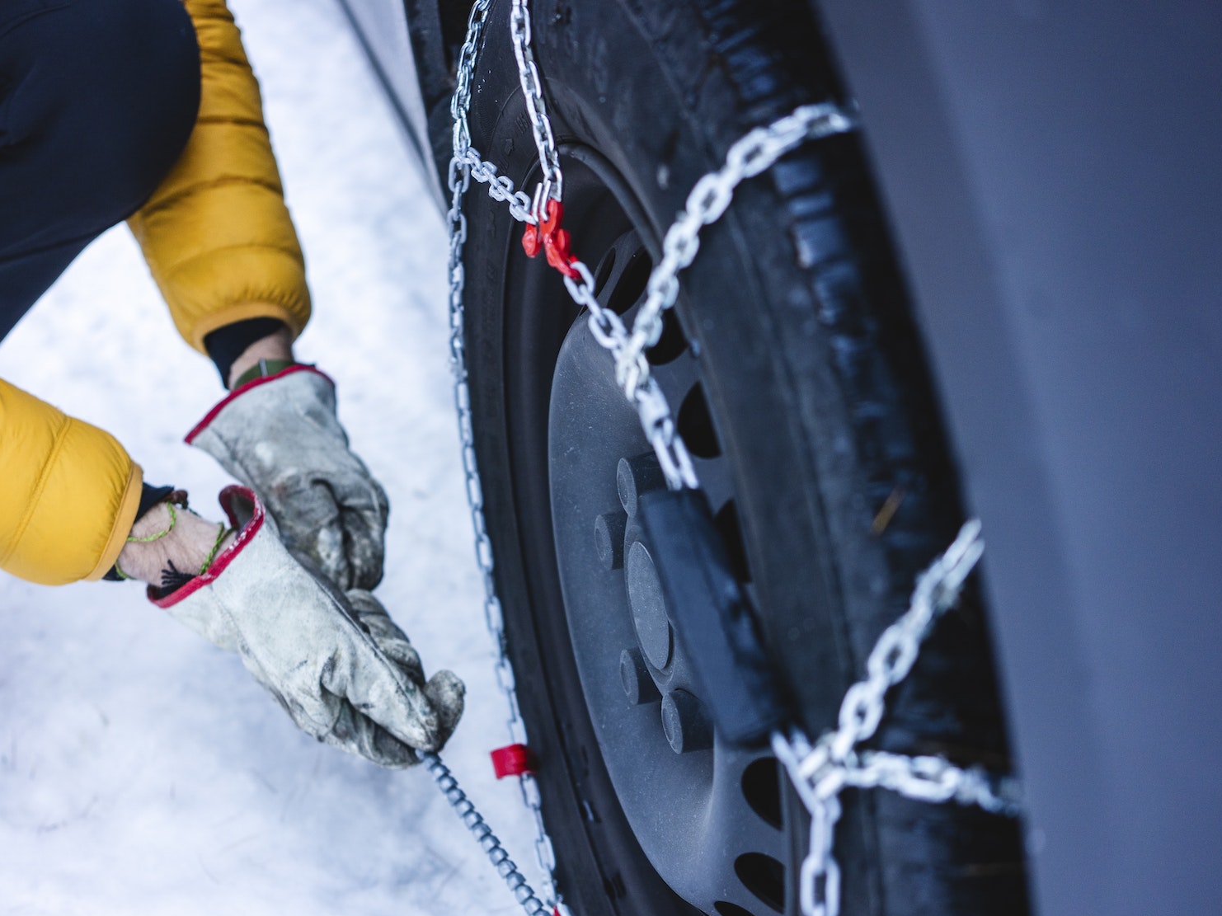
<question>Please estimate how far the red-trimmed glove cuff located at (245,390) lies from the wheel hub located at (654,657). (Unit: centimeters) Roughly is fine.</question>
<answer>36</answer>
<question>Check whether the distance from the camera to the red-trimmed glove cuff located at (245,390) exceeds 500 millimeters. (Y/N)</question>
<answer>Y.</answer>
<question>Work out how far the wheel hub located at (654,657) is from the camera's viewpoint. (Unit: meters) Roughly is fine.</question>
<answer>0.58</answer>
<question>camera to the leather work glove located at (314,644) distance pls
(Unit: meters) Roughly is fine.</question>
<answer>0.72</answer>
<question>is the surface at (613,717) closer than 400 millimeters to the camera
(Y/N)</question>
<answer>N.</answer>
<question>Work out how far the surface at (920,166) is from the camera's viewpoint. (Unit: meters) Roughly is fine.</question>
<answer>0.37</answer>
